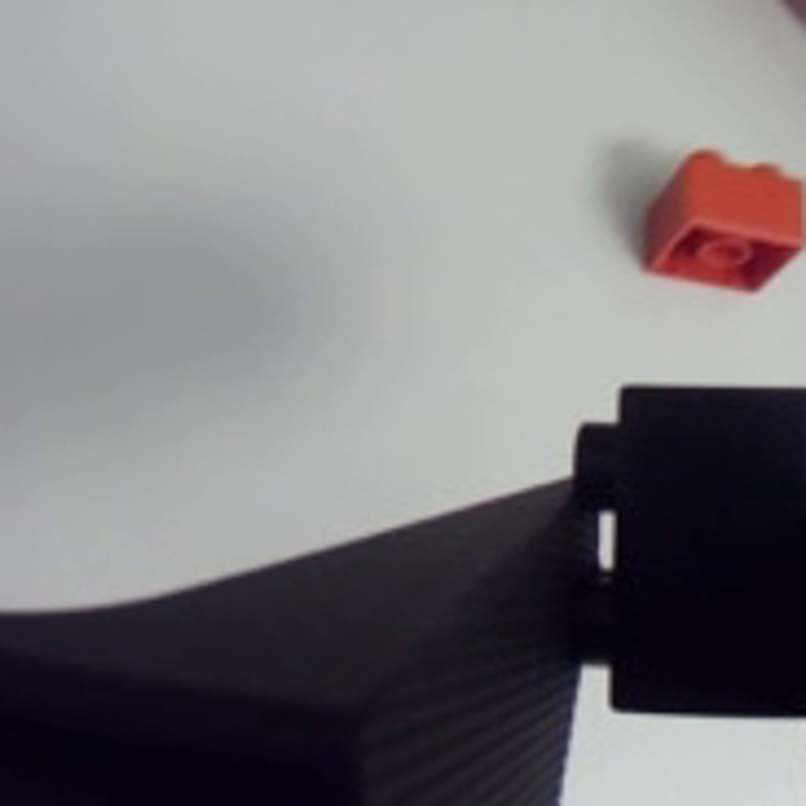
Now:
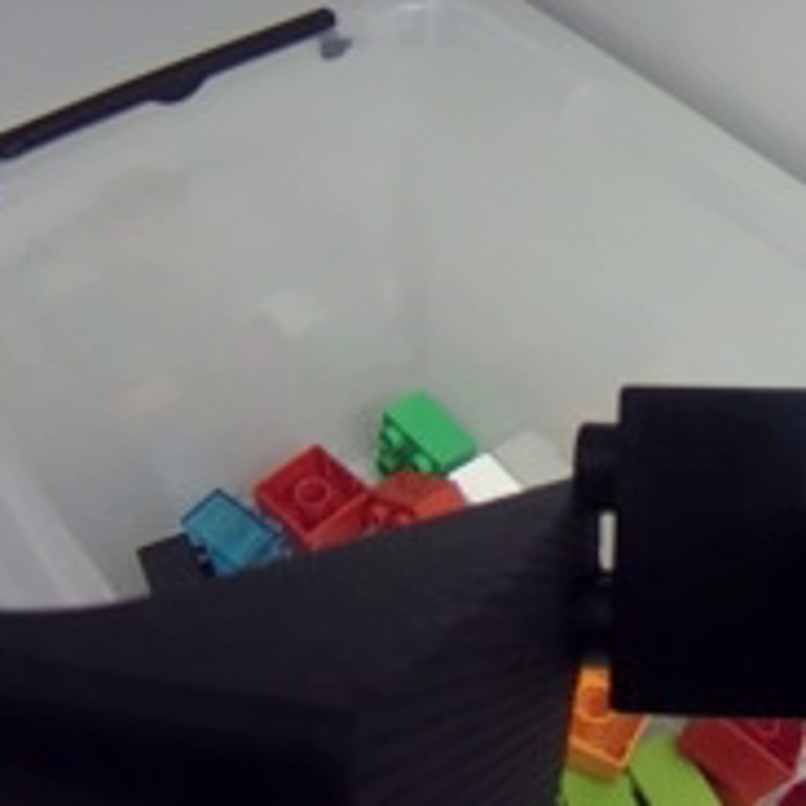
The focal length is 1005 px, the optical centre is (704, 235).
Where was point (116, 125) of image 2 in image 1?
out of view
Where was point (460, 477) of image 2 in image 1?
out of view
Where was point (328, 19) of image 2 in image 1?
out of view
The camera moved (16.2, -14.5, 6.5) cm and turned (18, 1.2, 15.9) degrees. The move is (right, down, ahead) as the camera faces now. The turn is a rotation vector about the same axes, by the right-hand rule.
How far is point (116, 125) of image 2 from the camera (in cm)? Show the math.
Same point in image 1: out of view, so can't triangulate
Depth ~ 21.7 cm
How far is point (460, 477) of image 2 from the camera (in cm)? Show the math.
Same point in image 1: out of view, so can't triangulate
Depth ~ 33.5 cm
